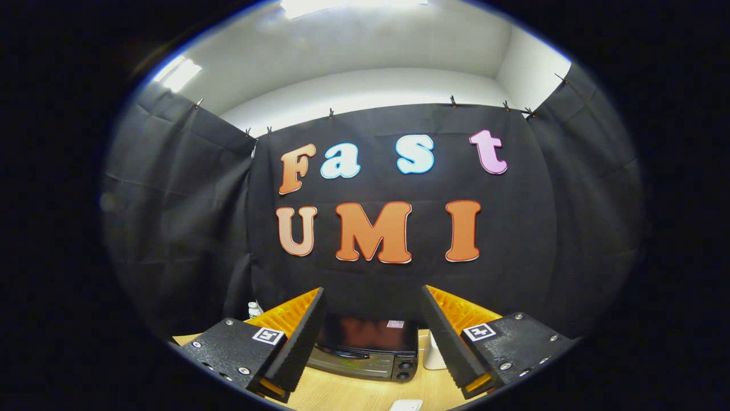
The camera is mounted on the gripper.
Q1. At what distance from the camera does the point at (x=339, y=222) appear? Measure in cm. No need to be exact. Digits only.
A1. 83

Q2. What depth would a depth sensor at the camera report for the point at (x=410, y=290)? Measure in cm. No need to be exact. Digits only.
A2. 70

Q3. How much distance separates the camera from the point at (x=451, y=133)? Measure in cm. No need to be exact. Digits only.
A3. 78

Q4. Please estimate how far the point at (x=339, y=222) lies from the point at (x=262, y=167). Measure in cm. No need to be exact. Digits only.
A4. 70

Q5. The point at (x=443, y=277) to the point at (x=337, y=261), how far? Measure in cm. No need to be exact. Digits only.
A5. 47

Q6. Looking at this photo, is the point at (x=337, y=261) or the point at (x=325, y=121) farther from where the picture was taken?
A6. point at (x=325, y=121)

